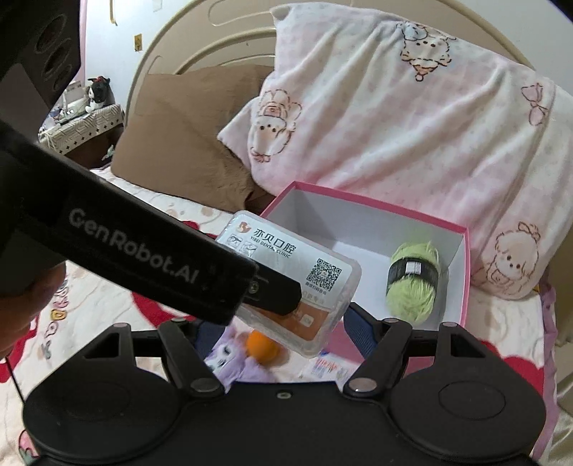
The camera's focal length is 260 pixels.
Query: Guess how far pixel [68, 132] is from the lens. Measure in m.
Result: 0.954 meters
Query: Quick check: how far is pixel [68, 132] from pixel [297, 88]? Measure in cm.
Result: 131.4 centimeters
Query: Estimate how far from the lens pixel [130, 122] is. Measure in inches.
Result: 27.4 inches
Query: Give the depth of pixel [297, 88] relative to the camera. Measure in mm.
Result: 395 millimeters
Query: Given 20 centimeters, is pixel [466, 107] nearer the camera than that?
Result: no
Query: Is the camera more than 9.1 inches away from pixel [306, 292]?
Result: no
